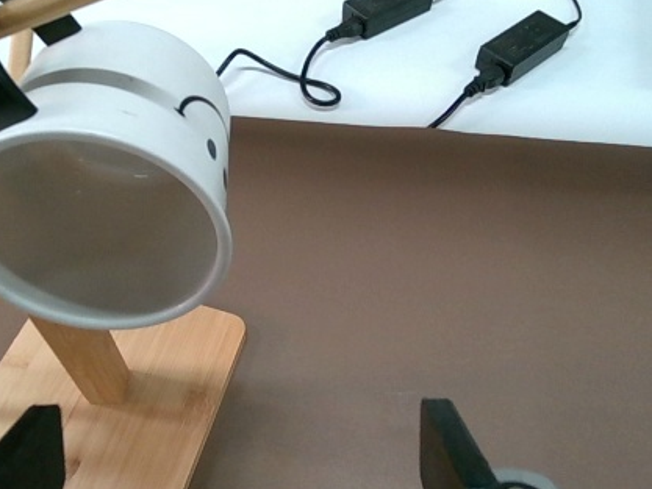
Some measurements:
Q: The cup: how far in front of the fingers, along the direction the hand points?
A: Around 0.085 meters.
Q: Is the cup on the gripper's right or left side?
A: Left.
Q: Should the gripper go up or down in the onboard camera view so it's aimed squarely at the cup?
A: Up.
